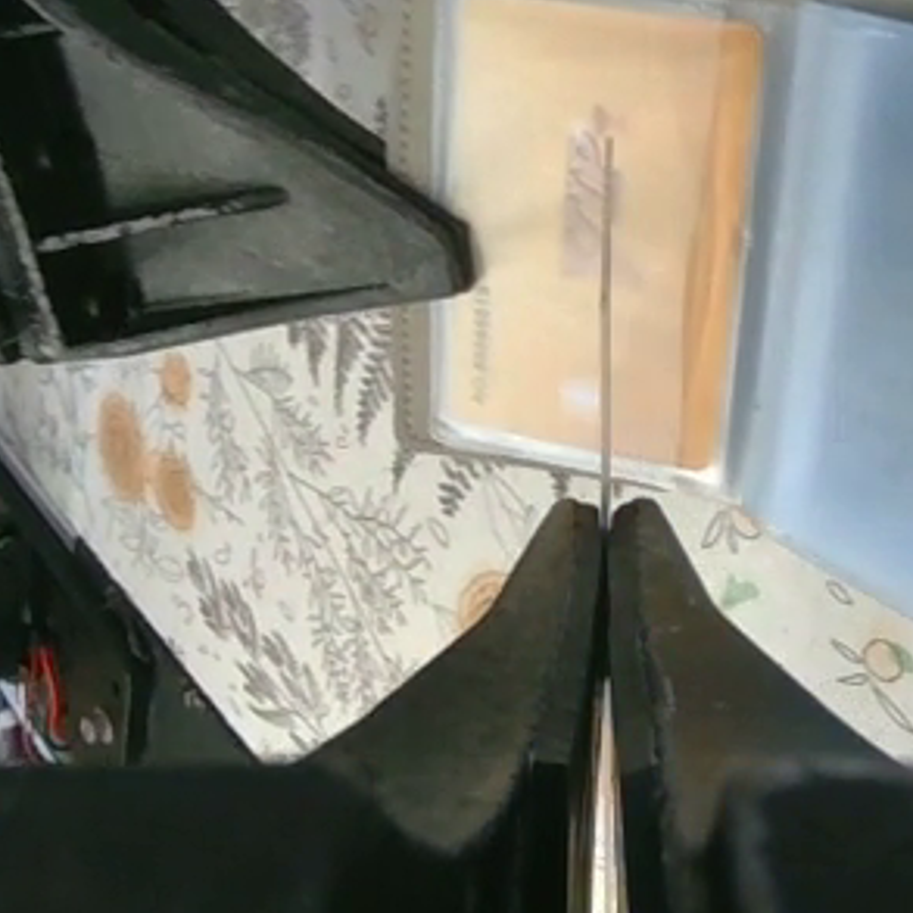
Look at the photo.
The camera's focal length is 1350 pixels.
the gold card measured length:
8 centimeters.
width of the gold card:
5 centimeters.
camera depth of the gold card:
24 centimeters.
